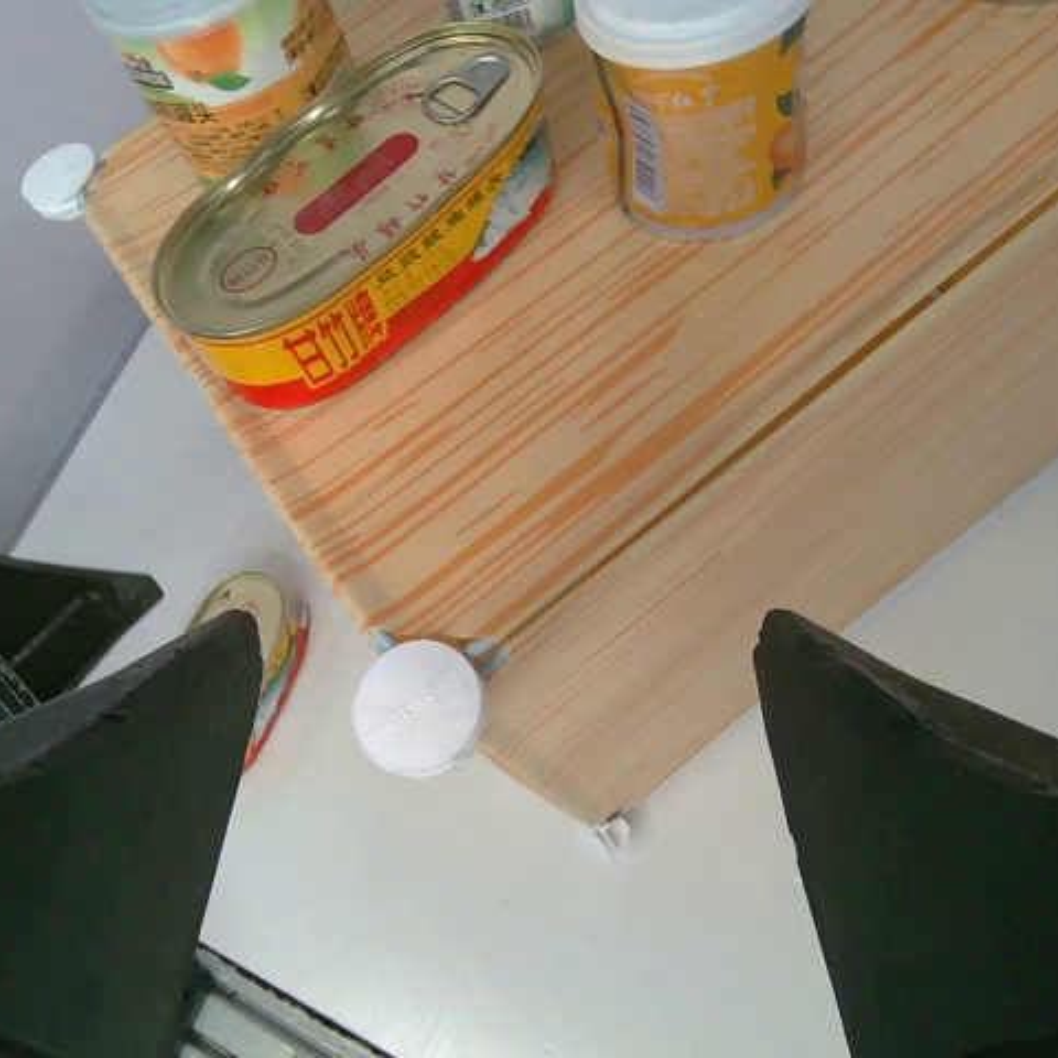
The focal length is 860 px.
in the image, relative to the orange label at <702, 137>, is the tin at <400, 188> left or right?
left
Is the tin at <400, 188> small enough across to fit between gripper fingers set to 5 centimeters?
No
